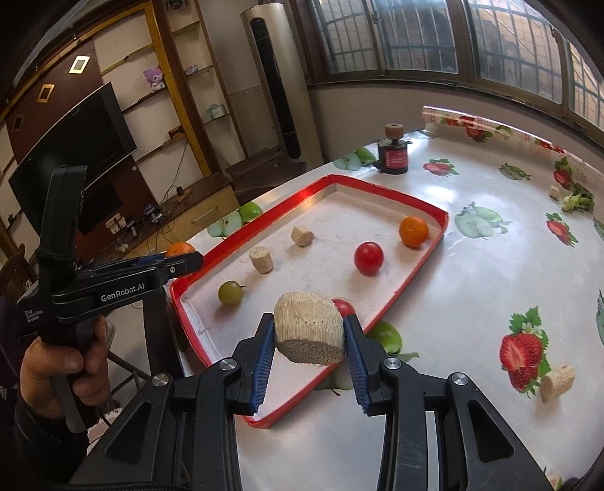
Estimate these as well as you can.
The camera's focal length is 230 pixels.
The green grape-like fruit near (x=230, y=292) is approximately 0.027 m in width.
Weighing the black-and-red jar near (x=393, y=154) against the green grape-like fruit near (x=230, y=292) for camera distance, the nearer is the green grape-like fruit.
